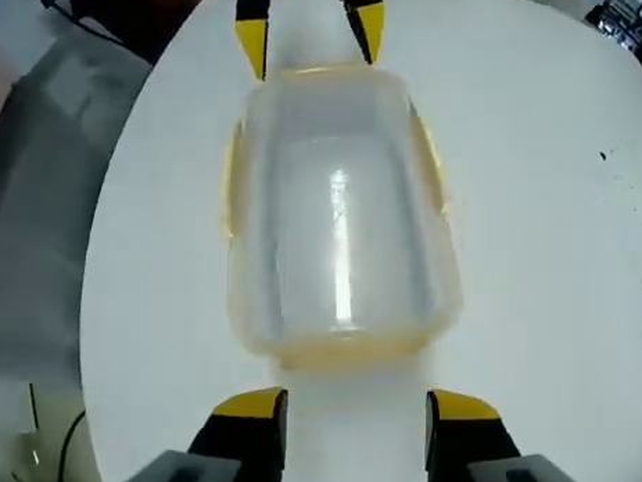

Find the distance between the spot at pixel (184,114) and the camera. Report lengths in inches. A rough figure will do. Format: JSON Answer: {"answer_in": 11}
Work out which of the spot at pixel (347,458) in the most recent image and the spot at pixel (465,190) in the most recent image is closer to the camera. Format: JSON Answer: {"answer": "spot at pixel (347,458) in the most recent image"}
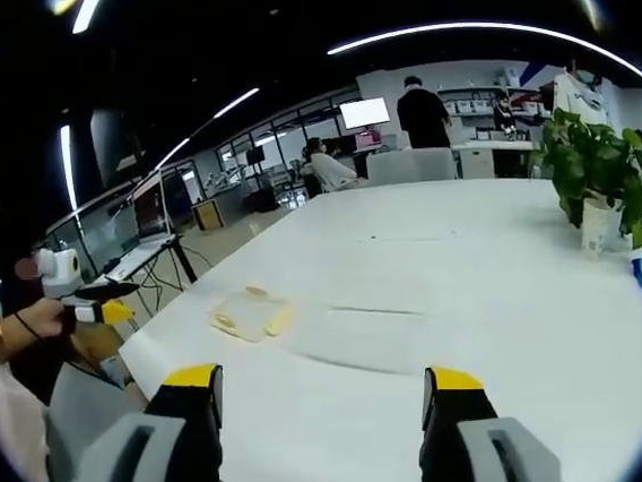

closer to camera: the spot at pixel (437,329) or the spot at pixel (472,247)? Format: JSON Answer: {"answer": "spot at pixel (437,329)"}
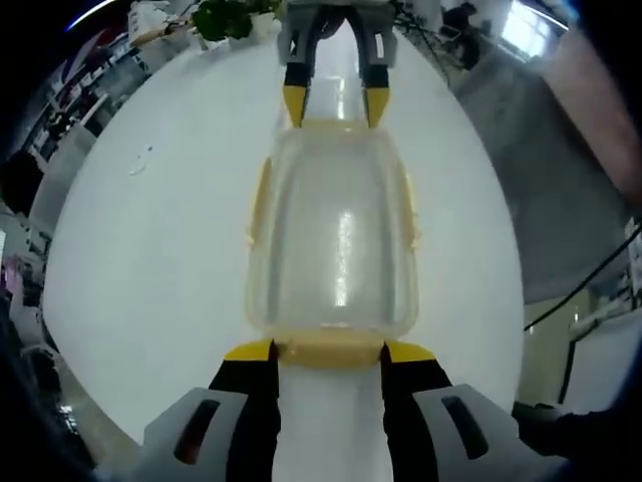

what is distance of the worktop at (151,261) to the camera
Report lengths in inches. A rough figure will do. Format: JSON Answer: {"answer_in": 8}
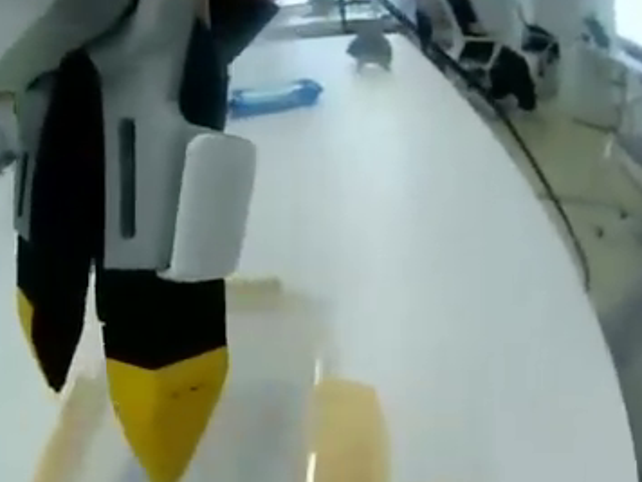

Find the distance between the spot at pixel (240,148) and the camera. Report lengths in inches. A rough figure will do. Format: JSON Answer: {"answer_in": 3}
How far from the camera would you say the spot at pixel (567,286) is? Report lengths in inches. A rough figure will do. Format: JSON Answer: {"answer_in": 10}
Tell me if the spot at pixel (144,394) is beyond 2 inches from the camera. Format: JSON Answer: {"answer": true}
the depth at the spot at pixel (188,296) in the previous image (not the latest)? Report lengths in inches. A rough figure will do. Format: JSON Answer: {"answer_in": 7}
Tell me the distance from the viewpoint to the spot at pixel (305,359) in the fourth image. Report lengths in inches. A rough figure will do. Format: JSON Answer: {"answer_in": 9}
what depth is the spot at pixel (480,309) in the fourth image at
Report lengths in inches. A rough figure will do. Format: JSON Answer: {"answer_in": 10}
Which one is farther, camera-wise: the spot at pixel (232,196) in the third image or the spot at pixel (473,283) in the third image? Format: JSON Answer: {"answer": "spot at pixel (232,196) in the third image"}
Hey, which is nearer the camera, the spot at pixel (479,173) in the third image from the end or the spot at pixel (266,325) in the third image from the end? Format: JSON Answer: {"answer": "spot at pixel (266,325) in the third image from the end"}
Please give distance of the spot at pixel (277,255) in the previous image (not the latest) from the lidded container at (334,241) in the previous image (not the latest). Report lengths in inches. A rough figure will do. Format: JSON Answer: {"answer_in": 2}
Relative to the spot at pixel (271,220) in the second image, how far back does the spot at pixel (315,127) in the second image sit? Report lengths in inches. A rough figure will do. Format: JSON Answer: {"answer_in": 45}
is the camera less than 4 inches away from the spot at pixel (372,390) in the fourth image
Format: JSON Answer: {"answer": false}
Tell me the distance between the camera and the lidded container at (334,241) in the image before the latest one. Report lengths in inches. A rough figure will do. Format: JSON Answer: {"answer_in": 7}
